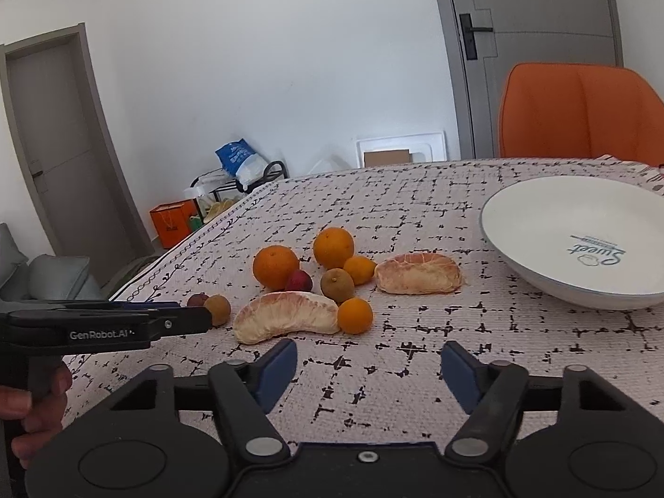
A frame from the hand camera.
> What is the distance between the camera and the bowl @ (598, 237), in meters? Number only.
0.272
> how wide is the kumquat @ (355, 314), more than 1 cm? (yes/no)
Yes.
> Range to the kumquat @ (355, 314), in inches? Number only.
9.3
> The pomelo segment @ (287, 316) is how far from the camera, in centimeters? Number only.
25.5
